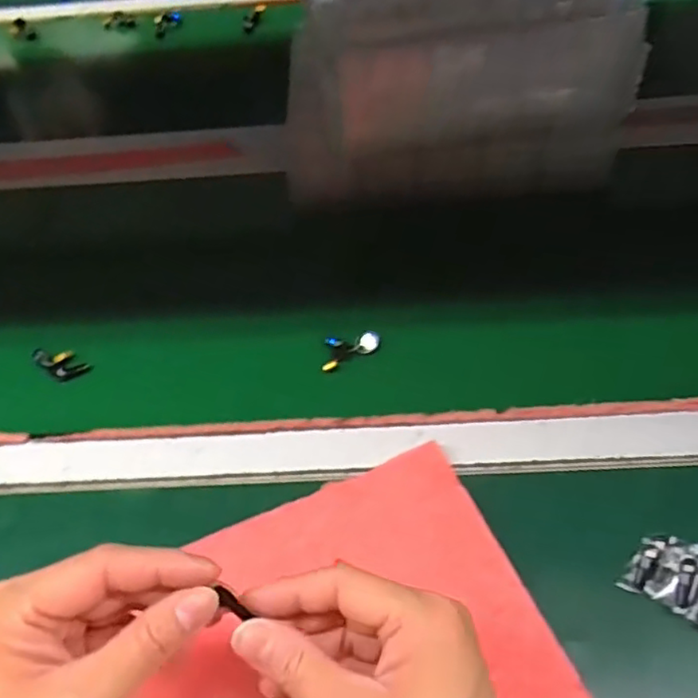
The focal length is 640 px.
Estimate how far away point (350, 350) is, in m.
0.499
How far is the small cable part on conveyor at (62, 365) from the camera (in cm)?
51.8
